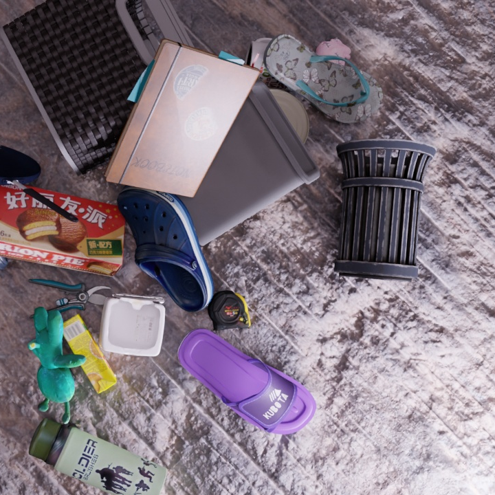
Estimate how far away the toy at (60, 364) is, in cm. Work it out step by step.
Opposite edges: (60, 312), (40, 411)
Real size ≈ 17.0 cm
Size in pixels = √((60 - 40)² + (411 - 312)²) = 101 px
Focal length ≈ 630 px
Distance = focal length · real size / size in pixels = 630 · 17.0 / 101 = 106.0 cm
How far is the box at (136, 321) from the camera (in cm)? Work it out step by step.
Opposite edges: (100, 325), (164, 325)
Real size ≈ 10.7 cm
Size in pixels = 164 - 100 = 64 px
Distance = focal length · real size / size in pixels = 630 · 10.7 / 64 = 105.3 cm
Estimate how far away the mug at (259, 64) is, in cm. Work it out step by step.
Opposite edges: (266, 37), (287, 91)
Real size ≈ 10.6 cm
Size in pixels = √((287 - 266)² + (91 - 37)²) = 58 px
Distance = focal length · real size / size in pixels = 630 · 10.6 / 58 = 115.1 cm
